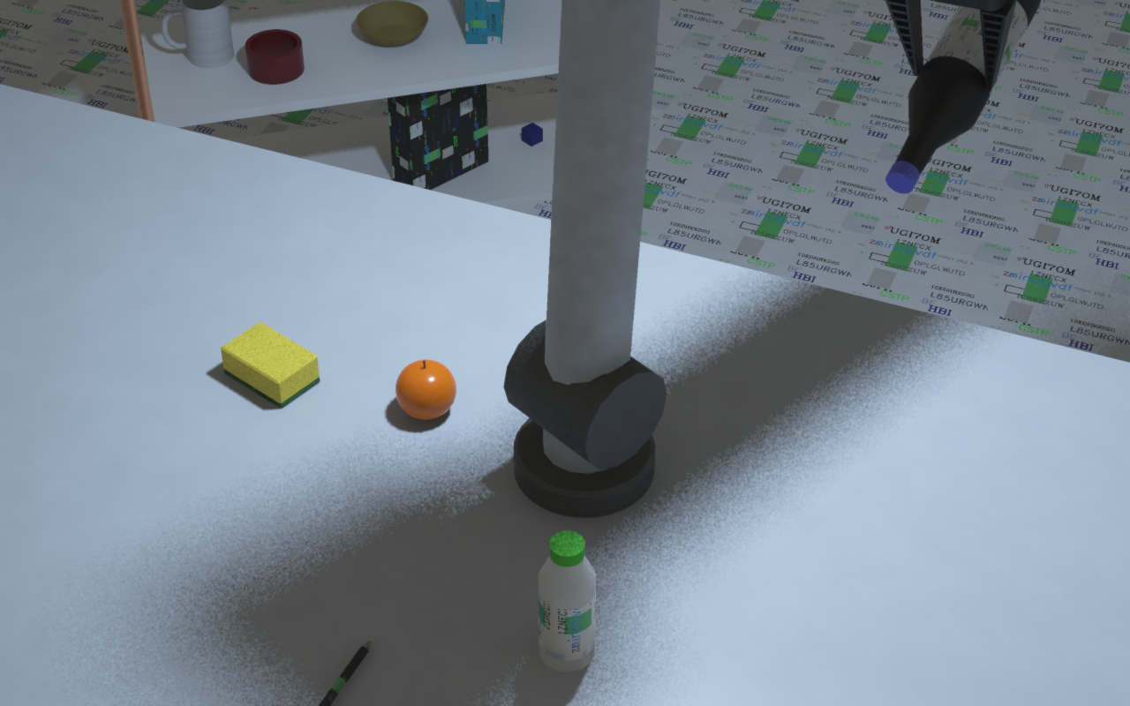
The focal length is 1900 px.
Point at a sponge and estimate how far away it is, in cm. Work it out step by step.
Position in the image: (270, 364)
Endpoints: (231, 340), (309, 388)
Size in pixels = √((309 - 231)² + (388 - 340)²) = 92 px
Real size ≈ 9.6 cm
Depth = focal length · real size / size in pixels = 1900 · 9.6 / 92 = 198.3 cm
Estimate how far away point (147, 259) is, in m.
2.13
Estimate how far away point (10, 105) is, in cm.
236.4
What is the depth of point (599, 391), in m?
1.73
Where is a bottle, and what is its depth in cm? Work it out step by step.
Position in the image: (952, 90)
Endpoints: (921, 70), (984, 105)
Size in pixels = √((984 - 921)² + (105 - 70)²) = 72 px
Real size ≈ 7.3 cm
Depth = focal length · real size / size in pixels = 1900 · 7.3 / 72 = 192.6 cm
